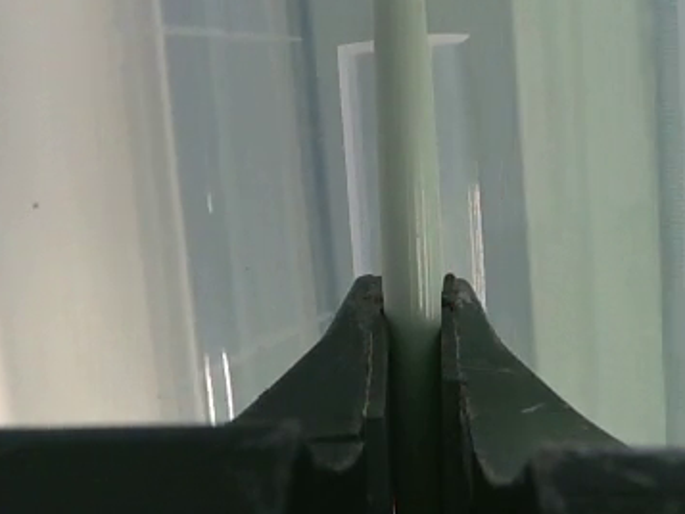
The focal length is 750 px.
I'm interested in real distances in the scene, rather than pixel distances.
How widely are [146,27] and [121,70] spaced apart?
1.03 inches

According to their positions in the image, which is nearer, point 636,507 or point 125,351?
point 636,507

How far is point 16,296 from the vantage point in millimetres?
378

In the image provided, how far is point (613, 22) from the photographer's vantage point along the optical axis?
0.748 ft

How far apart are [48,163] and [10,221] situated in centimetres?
3.3

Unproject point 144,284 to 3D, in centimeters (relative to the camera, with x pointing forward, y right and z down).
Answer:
(41.3, -10.4, 1.4)

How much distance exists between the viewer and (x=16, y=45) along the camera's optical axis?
1.197ft

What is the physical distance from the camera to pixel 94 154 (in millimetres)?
391

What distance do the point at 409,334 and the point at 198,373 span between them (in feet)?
1.100

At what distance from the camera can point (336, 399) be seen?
0.290 feet

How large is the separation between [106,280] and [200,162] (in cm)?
8.0

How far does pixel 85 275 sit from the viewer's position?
15.58 inches

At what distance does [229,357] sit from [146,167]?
11.8cm

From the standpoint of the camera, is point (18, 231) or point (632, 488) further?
point (18, 231)

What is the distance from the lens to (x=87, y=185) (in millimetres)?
391

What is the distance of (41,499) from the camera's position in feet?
0.114

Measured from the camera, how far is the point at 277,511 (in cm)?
4.3

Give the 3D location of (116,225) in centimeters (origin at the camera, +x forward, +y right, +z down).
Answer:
(40.1, -11.6, -1.7)

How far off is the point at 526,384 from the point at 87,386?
0.350m

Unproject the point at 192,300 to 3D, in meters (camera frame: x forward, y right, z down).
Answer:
(0.429, -0.082, 0.023)
